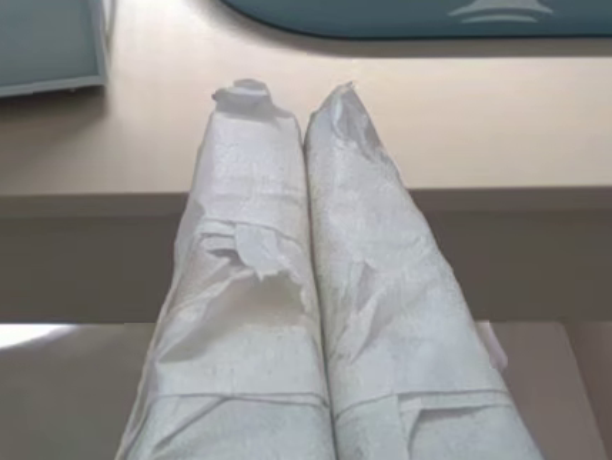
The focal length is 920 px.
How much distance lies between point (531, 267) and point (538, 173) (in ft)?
0.186

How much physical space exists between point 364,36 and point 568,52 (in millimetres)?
113

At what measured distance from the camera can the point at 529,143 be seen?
0.467 m

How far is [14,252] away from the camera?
0.458m

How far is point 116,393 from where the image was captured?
0.714 m

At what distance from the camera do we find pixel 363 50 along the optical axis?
0.529m

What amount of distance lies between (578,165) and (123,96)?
233mm

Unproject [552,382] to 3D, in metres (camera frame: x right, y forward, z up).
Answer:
(0.251, 0.988, -0.155)

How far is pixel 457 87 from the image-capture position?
0.502 m

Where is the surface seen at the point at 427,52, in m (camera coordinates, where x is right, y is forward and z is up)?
(0.067, 0.529, 0.100)

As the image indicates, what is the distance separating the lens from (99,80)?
473 millimetres

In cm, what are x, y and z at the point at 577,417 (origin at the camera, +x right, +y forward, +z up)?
(26.5, 95.4, -18.5)

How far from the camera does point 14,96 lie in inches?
19.17

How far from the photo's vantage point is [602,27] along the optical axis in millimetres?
536

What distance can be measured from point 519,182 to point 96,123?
0.212 m

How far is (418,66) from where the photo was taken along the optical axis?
51.6 cm
